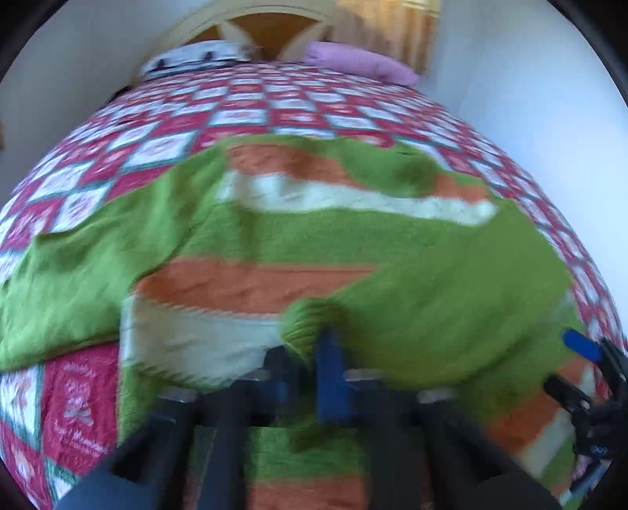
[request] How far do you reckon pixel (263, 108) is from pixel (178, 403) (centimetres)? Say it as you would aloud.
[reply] forty-two centimetres
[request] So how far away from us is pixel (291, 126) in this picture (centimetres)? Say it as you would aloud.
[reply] twenty-nine centimetres
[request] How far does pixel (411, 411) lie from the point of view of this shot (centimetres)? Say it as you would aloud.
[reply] six centimetres
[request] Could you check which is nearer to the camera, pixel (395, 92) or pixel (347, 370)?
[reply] pixel (347, 370)
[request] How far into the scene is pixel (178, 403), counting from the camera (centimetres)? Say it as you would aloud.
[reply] six centimetres
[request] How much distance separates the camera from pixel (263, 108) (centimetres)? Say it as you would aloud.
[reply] thirty-four centimetres
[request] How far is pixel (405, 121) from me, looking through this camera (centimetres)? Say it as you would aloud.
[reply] forty-one centimetres
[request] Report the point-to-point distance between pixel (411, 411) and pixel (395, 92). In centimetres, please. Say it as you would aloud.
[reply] one hundred centimetres
